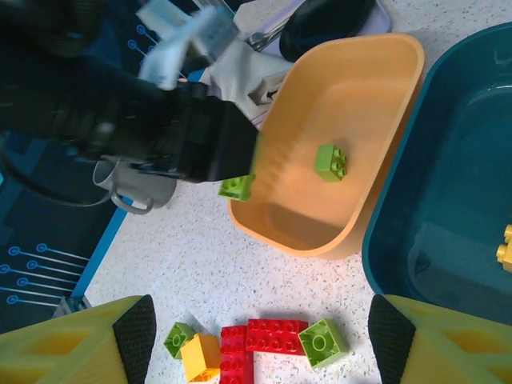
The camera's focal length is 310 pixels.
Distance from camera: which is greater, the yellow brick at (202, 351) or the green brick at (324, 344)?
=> the yellow brick
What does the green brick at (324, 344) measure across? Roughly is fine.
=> 4 centimetres
